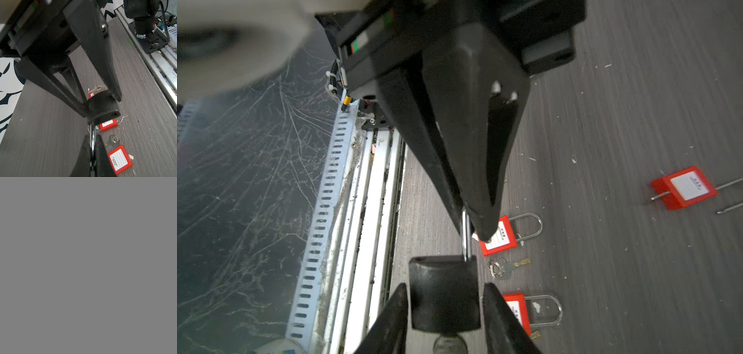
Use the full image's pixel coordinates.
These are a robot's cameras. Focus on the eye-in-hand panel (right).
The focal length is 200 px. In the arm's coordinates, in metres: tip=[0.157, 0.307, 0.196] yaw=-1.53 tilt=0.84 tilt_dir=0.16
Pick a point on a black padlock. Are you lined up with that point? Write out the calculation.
Black padlock: at (443, 294)
Spot straight below the gripper: (445, 291)
Gap right in the image ≈ 0.001 m
Gap up in the image ≈ 0.000 m
Image right, in the arm's axes = (cos(yaw), sin(yaw)) = (cos(-1.53), sin(-1.53)) = (0.041, -0.999)
Image up, in the arm's axes = (-sin(yaw), cos(yaw)) = (0.999, 0.041)
Move = gap right · image right + gap up · image up = 0.001 · (0.041, -0.999) + 0.000 · (0.999, 0.041) = (0.000, -0.001) m
New position = tip + move = (0.157, 0.307) + (0.000, -0.001) = (0.157, 0.306) m
Distance to move = √(0.000² + (-0.001)²) = 0.001 m
Lined up (within 0.02 m)? 0.001 < 0.02, so yes
